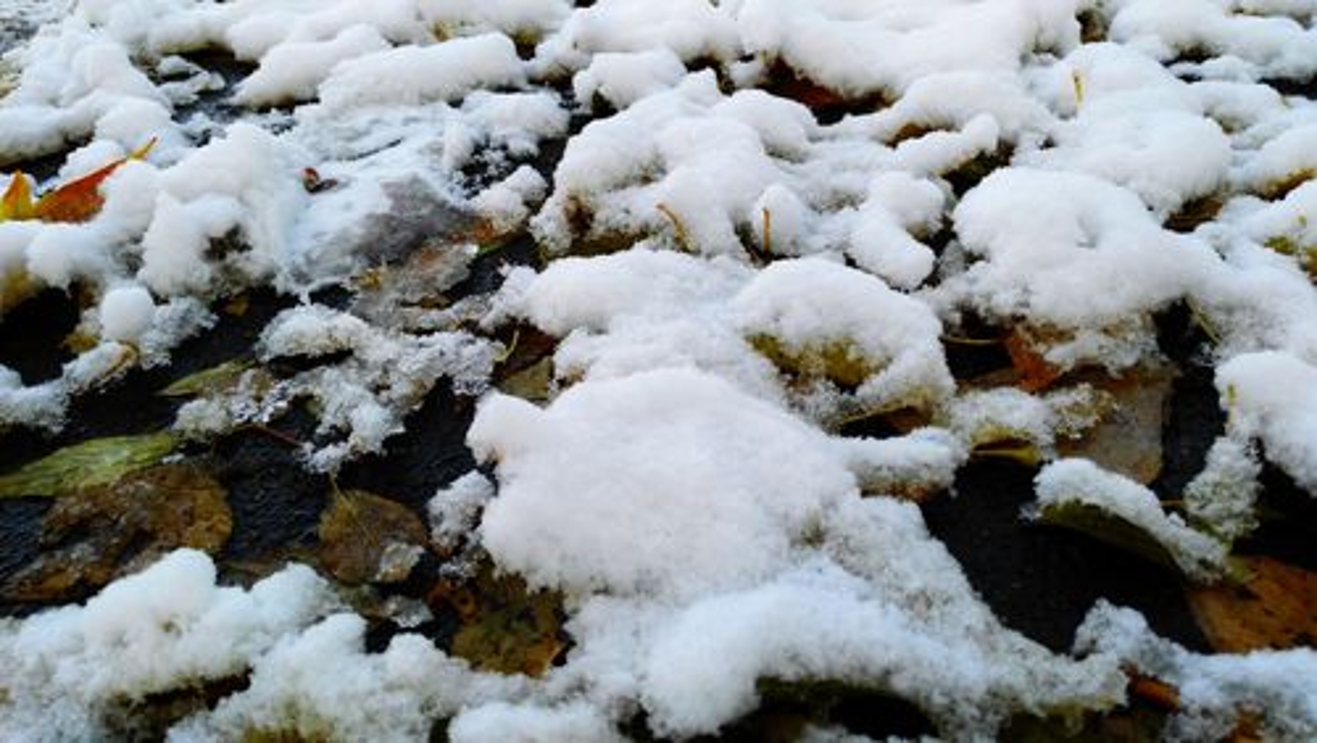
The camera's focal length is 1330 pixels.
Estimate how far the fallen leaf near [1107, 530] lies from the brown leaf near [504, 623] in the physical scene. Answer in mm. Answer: About 217 mm
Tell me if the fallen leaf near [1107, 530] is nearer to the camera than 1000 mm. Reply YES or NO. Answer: YES
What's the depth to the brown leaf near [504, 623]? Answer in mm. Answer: About 470 mm
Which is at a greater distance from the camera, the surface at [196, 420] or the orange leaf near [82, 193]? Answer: The orange leaf near [82, 193]
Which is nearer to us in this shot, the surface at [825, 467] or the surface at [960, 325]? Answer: The surface at [825, 467]
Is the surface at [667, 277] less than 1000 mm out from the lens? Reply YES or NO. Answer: YES
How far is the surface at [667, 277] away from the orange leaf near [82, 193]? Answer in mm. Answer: About 312 mm
